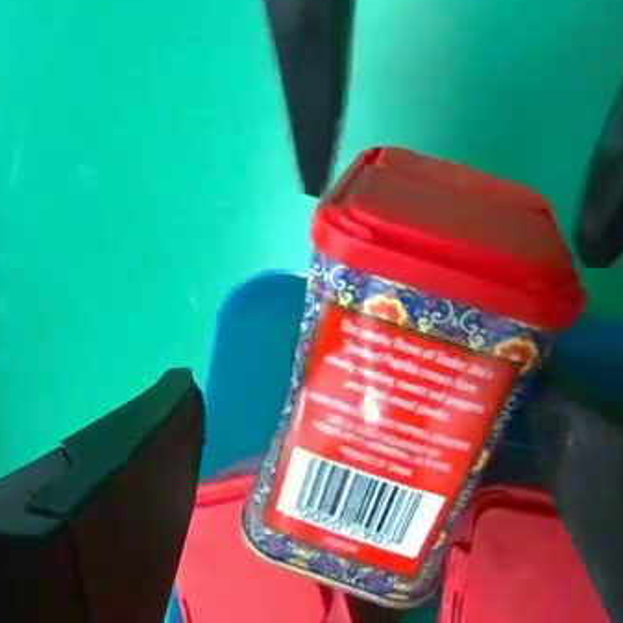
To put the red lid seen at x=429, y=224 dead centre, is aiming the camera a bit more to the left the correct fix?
No.
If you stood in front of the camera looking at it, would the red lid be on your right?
No.
